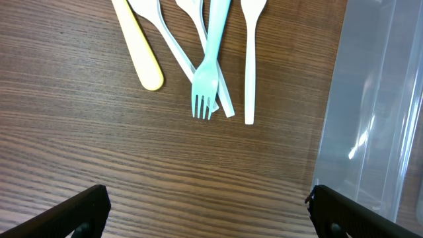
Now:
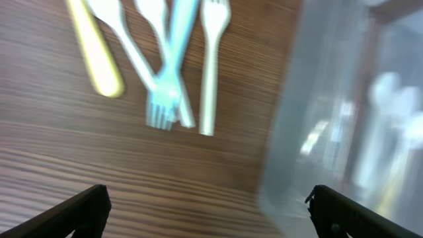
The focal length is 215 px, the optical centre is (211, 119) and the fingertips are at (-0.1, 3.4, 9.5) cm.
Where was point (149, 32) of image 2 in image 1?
[186, 23]
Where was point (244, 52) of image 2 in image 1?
[285, 35]
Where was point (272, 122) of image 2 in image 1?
[321, 108]
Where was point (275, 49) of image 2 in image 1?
[321, 29]
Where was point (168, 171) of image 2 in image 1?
[212, 162]
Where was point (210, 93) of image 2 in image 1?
[251, 82]
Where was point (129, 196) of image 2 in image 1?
[173, 186]
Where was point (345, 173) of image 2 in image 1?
[418, 164]
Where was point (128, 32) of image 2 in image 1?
[165, 25]
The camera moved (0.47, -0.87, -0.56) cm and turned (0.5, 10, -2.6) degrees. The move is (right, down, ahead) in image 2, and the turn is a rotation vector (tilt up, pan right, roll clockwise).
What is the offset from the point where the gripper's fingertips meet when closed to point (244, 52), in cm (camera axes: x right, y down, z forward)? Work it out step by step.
Same point in image 1: (285, 35)
Lens distortion: small
Corrected for the turn = (285, 35) rotated by (-0.5, -10, 2.6) degrees = (248, 43)
Disparity in y = 43 − 52 = -9 px, too small to triangulate
Estimated depth ≈ 24.2 cm
Right of the camera = (x − centre x) × depth ÷ focal length = (244 − 211) × 24.2 ÷ 215 = 3.7 cm
Down from the camera = (y − centre y) × depth ÷ focal length = (52 − 119) × 24.2 ÷ 215 = -7.5 cm
Offset = (right, down, depth) − fingertips = (3.7, -7.5, 24.2) − (-0.1, 3.4, 9.5) = (3.8, -10.9, 14.7) cm
Between the fingers? no
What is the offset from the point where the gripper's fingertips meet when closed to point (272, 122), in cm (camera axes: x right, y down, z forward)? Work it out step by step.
Same point in image 1: (321, 108)
Lens distortion: small
Corrected for the turn = (321, 108) rotated by (-0.5, -10, 2.6) degrees = (277, 114)
Disparity in y = 114 − 122 = -8 px, too small to triangulate
Estimated depth ≈ 25.1 cm
Right of the camera = (x − centre x) × depth ÷ focal length = (272 − 211) × 25.1 ÷ 215 = 7.1 cm
Down from the camera = (y − centre y) × depth ÷ focal length = (122 − 119) × 25.1 ÷ 215 = 0.4 cm
Offset = (right, down, depth) − fingertips = (7.1, 0.4, 25.1) − (-0.1, 3.4, 9.5) = (7.2, -3.0, 15.6) cm
Between the fingers? no
